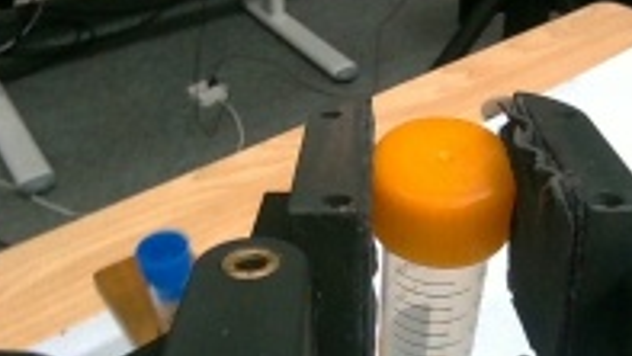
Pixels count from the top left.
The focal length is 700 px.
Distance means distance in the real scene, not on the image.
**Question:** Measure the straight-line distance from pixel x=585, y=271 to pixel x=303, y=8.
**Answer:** 2.038 meters

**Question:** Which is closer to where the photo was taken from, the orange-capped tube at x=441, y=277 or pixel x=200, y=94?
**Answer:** the orange-capped tube at x=441, y=277

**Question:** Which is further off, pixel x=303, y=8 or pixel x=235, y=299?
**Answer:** pixel x=303, y=8

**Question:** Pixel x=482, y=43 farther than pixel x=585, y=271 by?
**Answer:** 1.686 meters

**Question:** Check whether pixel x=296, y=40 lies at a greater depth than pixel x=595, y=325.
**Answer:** yes

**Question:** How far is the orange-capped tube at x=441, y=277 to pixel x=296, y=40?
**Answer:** 1.756 meters

